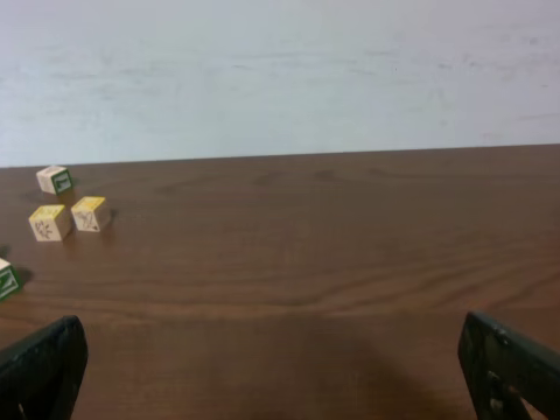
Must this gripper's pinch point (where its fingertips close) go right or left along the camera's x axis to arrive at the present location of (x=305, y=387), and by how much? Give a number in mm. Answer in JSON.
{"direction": "right", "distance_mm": 22}

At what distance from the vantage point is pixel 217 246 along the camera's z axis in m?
0.410

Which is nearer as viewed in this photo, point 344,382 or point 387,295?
point 344,382

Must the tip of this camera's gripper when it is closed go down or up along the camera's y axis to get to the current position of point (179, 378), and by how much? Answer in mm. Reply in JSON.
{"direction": "down", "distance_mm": 89}

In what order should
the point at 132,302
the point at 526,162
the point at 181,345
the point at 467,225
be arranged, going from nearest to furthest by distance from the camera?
the point at 181,345, the point at 132,302, the point at 467,225, the point at 526,162

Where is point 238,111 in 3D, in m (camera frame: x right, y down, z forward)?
(-0.064, -0.151, 0.578)

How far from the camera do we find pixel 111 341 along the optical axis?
0.302 m

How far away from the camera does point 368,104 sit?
23.16 inches

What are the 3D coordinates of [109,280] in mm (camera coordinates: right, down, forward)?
(-168, 69, 364)

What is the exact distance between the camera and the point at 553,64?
0.574 meters

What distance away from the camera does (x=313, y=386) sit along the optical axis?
0.879ft

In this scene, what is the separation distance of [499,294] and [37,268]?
447 millimetres

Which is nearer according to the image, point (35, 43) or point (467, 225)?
point (467, 225)

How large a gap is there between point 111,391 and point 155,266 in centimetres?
13.8

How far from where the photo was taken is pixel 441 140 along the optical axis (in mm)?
629

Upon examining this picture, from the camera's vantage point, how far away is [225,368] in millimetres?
281

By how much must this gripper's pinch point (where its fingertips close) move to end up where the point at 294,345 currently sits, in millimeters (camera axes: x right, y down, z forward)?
(15, 72, 204)

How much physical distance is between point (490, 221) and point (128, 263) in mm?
408

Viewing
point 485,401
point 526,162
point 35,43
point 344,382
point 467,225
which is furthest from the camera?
point 526,162

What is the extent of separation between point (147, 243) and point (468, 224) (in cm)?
36.5

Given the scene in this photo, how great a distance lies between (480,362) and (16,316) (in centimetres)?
36.9

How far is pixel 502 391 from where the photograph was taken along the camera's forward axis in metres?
0.084

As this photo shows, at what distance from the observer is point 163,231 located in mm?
435

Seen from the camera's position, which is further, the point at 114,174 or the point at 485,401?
the point at 114,174

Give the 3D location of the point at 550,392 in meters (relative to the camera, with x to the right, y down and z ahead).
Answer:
(0.048, 0.032, 0.068)

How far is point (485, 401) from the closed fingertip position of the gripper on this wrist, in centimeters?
5.2

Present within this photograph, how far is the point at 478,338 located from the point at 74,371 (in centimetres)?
9.6
